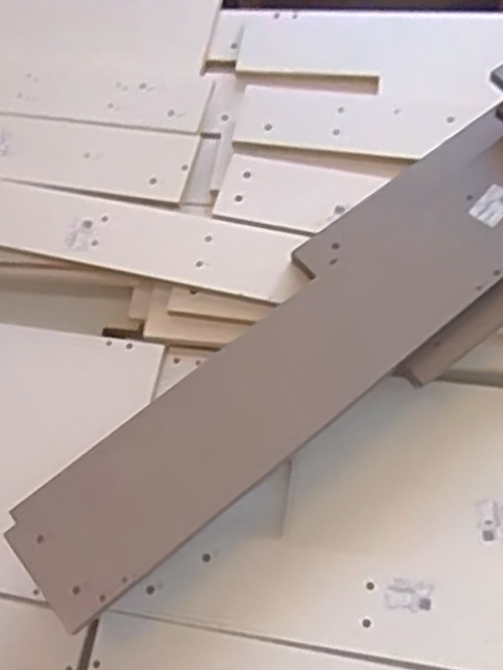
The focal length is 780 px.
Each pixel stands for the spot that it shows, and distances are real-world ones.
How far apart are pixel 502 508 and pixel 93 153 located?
0.802 m

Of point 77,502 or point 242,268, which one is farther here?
point 242,268

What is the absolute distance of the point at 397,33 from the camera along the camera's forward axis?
4.380 feet

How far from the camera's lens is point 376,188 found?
1.156 meters

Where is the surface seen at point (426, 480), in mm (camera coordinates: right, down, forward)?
(223, 189, 1010)

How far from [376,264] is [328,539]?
366 millimetres

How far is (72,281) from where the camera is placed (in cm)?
121.9

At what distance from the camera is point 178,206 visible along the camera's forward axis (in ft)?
3.917

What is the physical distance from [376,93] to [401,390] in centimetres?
50.0

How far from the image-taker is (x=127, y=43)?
1.360m

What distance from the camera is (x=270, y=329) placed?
1025 millimetres

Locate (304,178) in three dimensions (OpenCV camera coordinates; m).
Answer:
(0.076, -0.231, 1.191)

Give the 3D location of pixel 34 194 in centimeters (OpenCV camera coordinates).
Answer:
(-34.1, -21.7, 122.6)

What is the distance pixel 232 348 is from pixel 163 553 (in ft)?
0.910

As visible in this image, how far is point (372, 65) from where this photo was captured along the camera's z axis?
4.244 ft

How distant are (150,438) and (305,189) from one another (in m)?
0.450

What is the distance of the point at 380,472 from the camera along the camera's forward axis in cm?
101.4

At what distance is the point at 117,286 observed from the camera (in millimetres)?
1188

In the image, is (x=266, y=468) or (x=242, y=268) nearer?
(x=266, y=468)

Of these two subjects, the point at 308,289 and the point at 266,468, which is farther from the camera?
the point at 308,289

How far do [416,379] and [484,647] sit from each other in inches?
12.91
